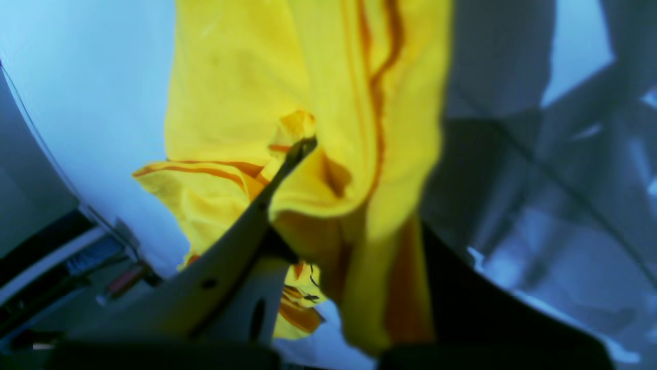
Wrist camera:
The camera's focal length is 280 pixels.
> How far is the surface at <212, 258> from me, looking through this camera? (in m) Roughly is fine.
0.07 metres, roughly.
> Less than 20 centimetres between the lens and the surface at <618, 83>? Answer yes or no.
yes
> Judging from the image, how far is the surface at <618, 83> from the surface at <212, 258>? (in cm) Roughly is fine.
About 11 centimetres, straight-line.
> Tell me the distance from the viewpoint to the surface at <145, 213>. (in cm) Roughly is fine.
Around 45 centimetres.
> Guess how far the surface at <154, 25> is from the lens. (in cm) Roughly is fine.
About 15 centimetres from the camera.
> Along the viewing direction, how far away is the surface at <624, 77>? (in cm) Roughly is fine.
Close to 7 centimetres.
